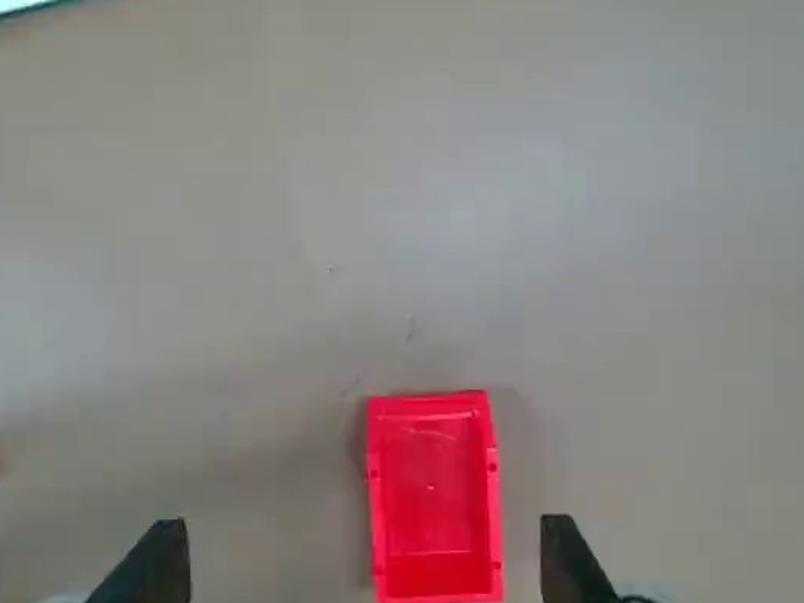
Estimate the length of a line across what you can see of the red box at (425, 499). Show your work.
Real span ≈ 11.1 cm
Edges: (369, 502), (499, 496)
Apparent span = √((499 - 369)² + (502 - 496)²) = 130 px
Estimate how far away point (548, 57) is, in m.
0.554
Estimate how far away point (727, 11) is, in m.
0.546
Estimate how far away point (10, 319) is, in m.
0.586
